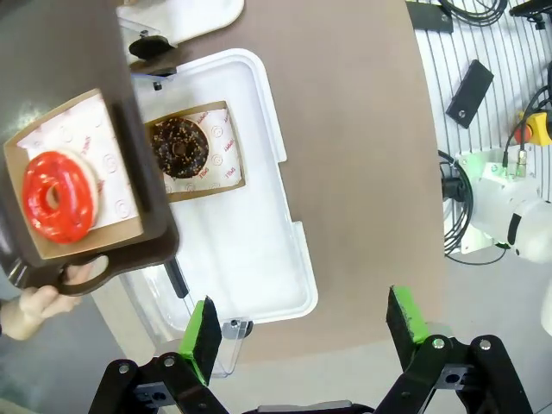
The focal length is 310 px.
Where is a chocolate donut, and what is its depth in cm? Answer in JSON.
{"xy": [178, 141], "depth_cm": 44.7}
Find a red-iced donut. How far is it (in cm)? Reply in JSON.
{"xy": [56, 172], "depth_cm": 23.4}
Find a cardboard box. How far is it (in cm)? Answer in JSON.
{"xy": [109, 235], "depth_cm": 26.6}
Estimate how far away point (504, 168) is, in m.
0.541
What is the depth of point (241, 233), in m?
0.512
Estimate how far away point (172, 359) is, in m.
0.097
